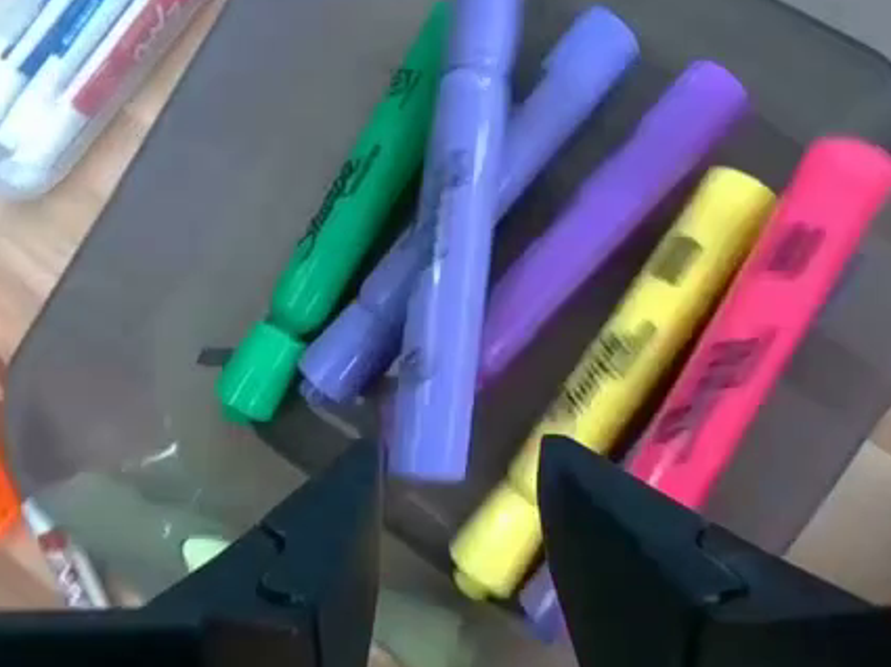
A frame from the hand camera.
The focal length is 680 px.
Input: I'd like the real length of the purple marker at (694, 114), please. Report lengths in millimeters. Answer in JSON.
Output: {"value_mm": 88}
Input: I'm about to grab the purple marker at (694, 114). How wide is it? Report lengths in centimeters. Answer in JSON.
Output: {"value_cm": 1.5}
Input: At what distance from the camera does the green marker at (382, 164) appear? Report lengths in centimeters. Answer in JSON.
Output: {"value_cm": 17.2}
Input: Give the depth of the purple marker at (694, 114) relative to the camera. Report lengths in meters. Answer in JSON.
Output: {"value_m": 0.160}
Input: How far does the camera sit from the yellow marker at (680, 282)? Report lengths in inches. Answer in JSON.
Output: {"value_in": 6.2}
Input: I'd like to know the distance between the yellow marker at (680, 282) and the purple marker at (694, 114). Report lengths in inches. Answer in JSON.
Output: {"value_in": 1.6}
